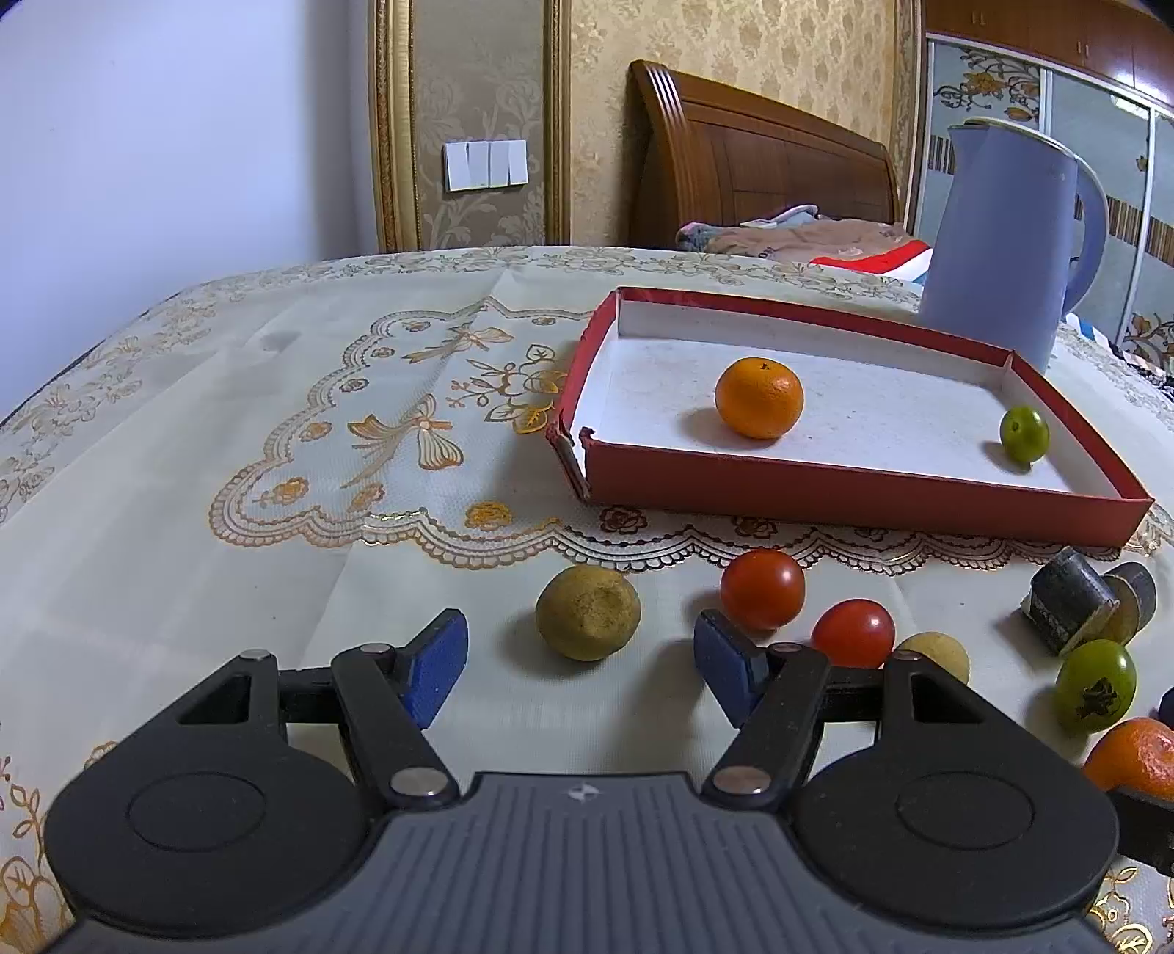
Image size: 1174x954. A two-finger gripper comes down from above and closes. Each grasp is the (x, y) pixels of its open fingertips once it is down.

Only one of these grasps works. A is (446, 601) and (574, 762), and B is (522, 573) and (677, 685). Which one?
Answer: B

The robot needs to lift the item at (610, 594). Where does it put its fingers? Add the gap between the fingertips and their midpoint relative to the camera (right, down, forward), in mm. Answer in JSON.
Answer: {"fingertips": [[500, 625], [674, 633]], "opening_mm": 52, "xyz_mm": [2, 42, 161]}

